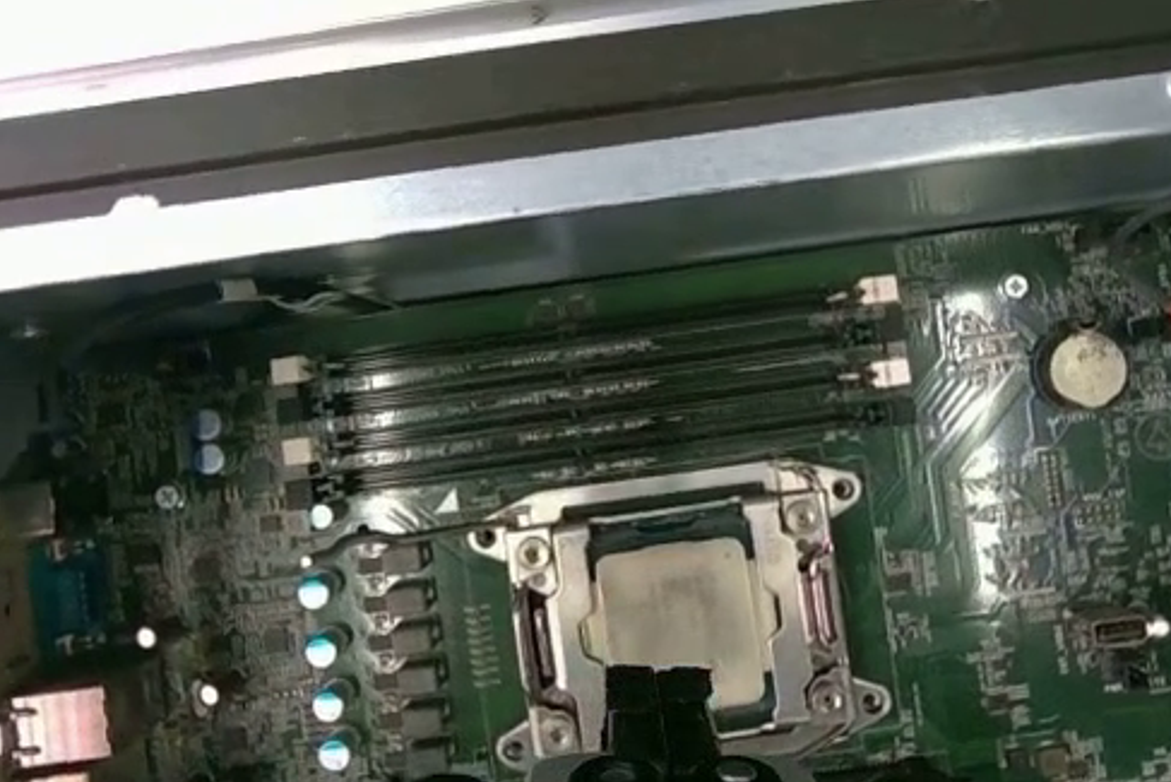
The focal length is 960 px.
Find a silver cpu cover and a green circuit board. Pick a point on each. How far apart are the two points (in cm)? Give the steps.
Silver cpu cover: pixel (705, 566), depth ≈ 24.1 cm
Green circuit board: pixel (1020, 518), depth ≈ 24.8 cm
Difference in the image plane ≈ 8.4 cm
Depth difference = 24.8 − 24.1 = 0.7 cm
Total distance = √(difference in the image plane² + depth difference²) = √(8.4² + 0.7²) = 8.4 cm
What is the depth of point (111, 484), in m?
0.252
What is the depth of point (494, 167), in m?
0.103
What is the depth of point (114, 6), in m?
0.281
